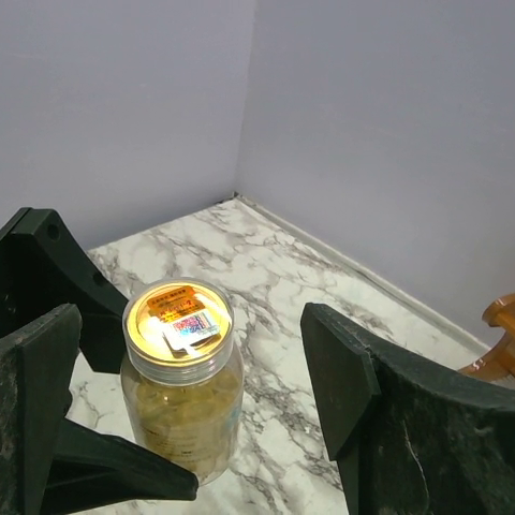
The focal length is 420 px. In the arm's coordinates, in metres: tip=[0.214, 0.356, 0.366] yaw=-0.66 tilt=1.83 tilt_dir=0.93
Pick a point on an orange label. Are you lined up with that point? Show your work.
Orange label: at (178, 303)
Going straight down, the gripper lands at: (190, 311)
Error right in the image ≈ -0.004 m
Error up in the image ≈ 0.005 m
Image right, in the arm's axes = (cos(yaw), sin(yaw)) = (cos(-0.66), sin(-0.66)) = (0.790, -0.613)
Image up, in the arm's axes = (-sin(yaw), cos(yaw)) = (0.613, 0.790)
Move = error right × image right + error up × image up = -0.004 × (0.790, -0.613) + 0.005 × (0.613, 0.790) = (0.000, 0.006) m
New position = tip + move = (0.214, 0.356) + (0.000, 0.006) = (0.214, 0.362) m
Length of the move = √(0.000² + 0.006²) = 0.006 m
Lined up (within 0.02 m)? 0.006 < 0.02, so yes
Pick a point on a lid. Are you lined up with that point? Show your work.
Lid: at (176, 324)
Going straight down, the gripper lands at: (190, 311)
Error right in the image ≈ -0.004 m
Error up in the image ≈ -0.004 m
Image right, in the arm's axes = (cos(yaw), sin(yaw)) = (cos(-0.66), sin(-0.66)) = (0.790, -0.613)
Image up, in the arm's axes = (-sin(yaw), cos(yaw)) = (0.613, 0.790)
Move = error right × image right + error up × image up = -0.004 × (0.790, -0.613) + (-0.004) × (0.613, 0.790) = (-0.006, -0.001) m
New position = tip + move = (0.214, 0.356) + (-0.006, -0.001) = (0.208, 0.355) m
Length of the move = √((-0.006)² + (-0.001)²) = 0.006 m
Lined up (within 0.02 m)? 0.006 < 0.02, so yes
